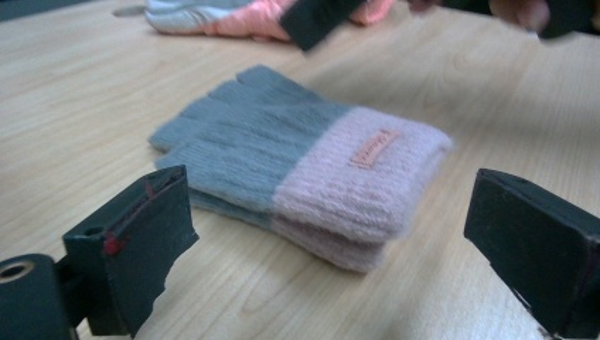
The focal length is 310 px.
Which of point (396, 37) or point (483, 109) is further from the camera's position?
point (396, 37)

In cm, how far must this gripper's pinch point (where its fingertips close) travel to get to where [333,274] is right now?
4.2

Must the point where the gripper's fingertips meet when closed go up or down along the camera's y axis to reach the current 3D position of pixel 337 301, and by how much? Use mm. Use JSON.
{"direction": "down", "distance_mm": 45}

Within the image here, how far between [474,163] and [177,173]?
0.17 m

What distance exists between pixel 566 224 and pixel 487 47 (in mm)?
310

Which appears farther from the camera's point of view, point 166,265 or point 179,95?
point 179,95

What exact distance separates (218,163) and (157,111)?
10.5cm

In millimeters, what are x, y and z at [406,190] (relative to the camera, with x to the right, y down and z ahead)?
(41, 8, 119)

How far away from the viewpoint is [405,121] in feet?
0.51

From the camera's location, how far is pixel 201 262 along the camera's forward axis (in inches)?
5.36

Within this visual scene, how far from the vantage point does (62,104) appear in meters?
0.23

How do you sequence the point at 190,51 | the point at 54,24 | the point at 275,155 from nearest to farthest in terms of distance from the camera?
the point at 275,155 → the point at 190,51 → the point at 54,24

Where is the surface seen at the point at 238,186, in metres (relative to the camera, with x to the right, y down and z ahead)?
(-0.028, 0.007, 0.142)

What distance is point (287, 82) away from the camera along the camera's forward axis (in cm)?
22.0

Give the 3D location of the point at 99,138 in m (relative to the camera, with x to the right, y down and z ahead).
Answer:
(-0.133, -0.021, 0.203)

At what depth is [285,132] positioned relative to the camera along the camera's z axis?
16.3 cm

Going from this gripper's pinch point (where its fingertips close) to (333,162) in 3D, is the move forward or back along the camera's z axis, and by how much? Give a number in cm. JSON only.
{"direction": "forward", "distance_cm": 2.4}

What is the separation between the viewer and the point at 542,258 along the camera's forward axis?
0.221 ft

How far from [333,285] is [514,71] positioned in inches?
10.31

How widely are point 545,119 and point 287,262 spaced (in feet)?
0.69

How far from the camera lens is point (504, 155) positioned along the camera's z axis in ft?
0.62

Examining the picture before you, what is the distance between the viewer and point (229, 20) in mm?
307

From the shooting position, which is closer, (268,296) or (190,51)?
(268,296)

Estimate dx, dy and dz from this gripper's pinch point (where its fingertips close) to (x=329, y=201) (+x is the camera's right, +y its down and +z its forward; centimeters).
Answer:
(0.2, 0.5, 1.0)

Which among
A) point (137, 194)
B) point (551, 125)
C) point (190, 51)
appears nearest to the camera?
point (137, 194)

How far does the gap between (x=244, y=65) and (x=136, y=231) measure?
0.24 meters

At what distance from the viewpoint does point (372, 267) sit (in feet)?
0.42
